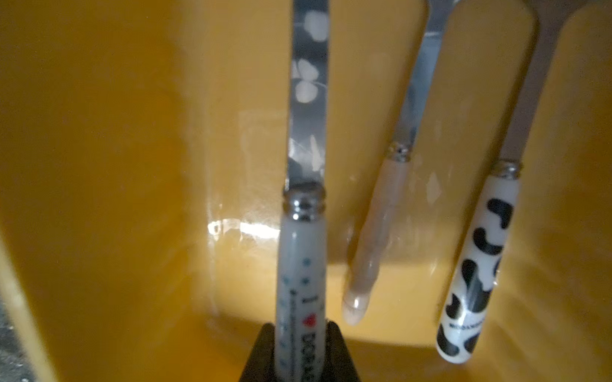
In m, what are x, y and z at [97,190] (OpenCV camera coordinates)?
(-0.058, 0.000, 0.067)

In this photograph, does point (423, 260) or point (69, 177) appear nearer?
point (69, 177)

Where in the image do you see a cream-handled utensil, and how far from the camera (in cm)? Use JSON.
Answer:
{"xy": [367, 254], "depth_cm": 10.8}

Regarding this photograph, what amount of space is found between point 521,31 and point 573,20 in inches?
0.63

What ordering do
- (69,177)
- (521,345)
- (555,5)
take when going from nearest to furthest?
(69,177) < (555,5) < (521,345)

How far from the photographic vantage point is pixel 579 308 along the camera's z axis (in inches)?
3.40

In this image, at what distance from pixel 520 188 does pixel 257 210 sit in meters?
0.106

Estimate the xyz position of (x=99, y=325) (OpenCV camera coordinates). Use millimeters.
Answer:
(-63, 38, 74)

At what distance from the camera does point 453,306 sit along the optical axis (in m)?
0.110

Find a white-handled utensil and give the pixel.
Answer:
(301, 268)

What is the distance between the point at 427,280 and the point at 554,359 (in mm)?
44

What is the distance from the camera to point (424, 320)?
4.91 inches

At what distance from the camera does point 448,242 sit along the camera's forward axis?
0.360ft

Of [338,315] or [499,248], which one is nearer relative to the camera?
[499,248]

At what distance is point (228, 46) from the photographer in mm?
88

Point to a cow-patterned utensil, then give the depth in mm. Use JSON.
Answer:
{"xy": [477, 268], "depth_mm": 102}

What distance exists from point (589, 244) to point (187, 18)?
15.2 centimetres

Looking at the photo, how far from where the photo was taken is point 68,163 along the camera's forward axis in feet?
0.192

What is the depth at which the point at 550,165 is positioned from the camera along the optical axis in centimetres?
9.3

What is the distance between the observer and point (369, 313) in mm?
127
